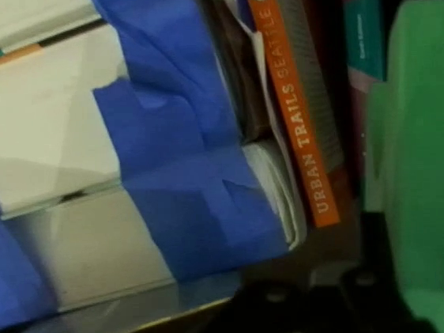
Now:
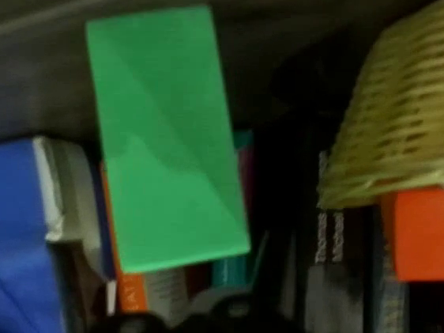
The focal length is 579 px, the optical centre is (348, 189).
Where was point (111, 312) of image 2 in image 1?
[260, 65]
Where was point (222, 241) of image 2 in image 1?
out of view
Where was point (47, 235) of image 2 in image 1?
out of view
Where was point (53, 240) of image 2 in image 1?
out of view
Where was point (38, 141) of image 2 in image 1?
out of view
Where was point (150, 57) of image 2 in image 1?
out of view
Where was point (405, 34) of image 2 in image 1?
out of view
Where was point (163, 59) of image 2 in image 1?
out of view
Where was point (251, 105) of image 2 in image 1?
out of view
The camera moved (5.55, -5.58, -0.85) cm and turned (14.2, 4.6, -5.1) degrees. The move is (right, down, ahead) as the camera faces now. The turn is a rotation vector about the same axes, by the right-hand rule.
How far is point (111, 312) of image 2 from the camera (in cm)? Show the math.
Match in image 1: (260, 65)
Lens distortion: small
With the camera's turn undone = (260, 65) rotated by (-14.2, -4.6, 5.1) degrees = (219, 200)
Shift in y = 200 - 312 = -112 px
Pixels from centre = 200 - 189 = 11 px
Depth = (focal length · move down - pixels from centre · move ahead) / shift = (579 · (-5.58) - 11 · (-0.85)) / (-112) = (-3230.82 - (-9.35)) / (-112) = -3221.47 / (-112) = 28.8 cm
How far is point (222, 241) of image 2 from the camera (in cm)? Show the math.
Match in image 1: out of view, so can't triangulate
Estimated depth ≈ 16.5 cm
